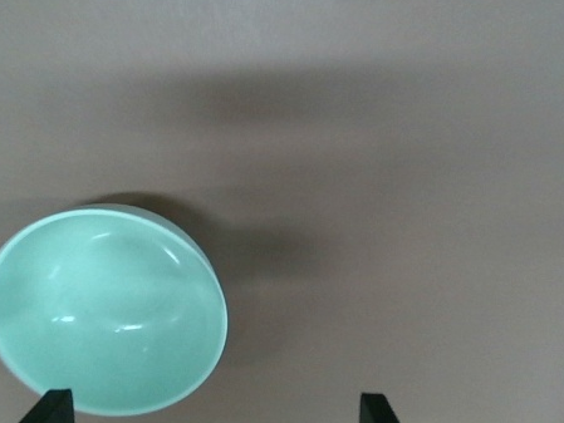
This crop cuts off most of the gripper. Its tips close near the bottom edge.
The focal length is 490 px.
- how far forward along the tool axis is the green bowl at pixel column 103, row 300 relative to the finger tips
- 6.1 in
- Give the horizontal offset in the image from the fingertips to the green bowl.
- Left: 3.4 in
